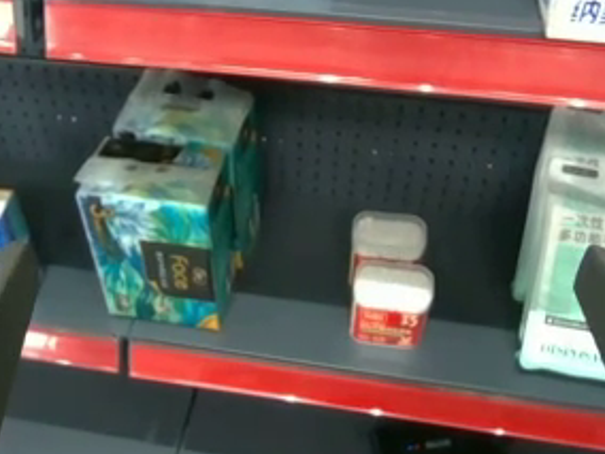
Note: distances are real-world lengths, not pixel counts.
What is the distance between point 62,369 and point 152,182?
21.05 inches

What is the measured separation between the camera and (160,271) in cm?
69.0

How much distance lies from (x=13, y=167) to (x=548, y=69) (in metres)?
0.71

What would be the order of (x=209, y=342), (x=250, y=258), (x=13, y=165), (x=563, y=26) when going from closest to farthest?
(x=563, y=26) → (x=209, y=342) → (x=250, y=258) → (x=13, y=165)

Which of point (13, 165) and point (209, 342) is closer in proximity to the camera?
point (209, 342)

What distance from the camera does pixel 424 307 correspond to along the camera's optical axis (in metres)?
0.71

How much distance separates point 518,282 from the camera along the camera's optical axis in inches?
30.87

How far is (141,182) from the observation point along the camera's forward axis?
25.40 inches

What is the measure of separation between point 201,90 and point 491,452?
64.6 centimetres

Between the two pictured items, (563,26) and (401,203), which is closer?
(563,26)

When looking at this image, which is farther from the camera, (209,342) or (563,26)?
(209,342)

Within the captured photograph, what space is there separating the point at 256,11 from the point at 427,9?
0.373 feet

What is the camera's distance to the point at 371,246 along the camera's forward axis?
75.6cm

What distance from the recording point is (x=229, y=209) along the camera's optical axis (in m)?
0.72

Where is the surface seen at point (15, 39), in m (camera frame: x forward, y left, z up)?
(0.497, 0.206, 0.134)

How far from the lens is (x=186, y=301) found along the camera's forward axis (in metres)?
0.71

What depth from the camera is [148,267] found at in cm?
68.7

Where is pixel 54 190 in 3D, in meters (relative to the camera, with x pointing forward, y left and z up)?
(0.889, 0.324, 0.046)

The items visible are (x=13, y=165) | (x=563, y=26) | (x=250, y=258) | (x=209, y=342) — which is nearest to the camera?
(x=563, y=26)

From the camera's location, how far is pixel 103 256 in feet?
2.25

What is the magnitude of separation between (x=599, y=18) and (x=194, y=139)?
1.242 ft

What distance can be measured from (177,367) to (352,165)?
0.33 m

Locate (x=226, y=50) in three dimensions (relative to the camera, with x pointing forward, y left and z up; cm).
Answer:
(48.5, 5.3, 12.0)
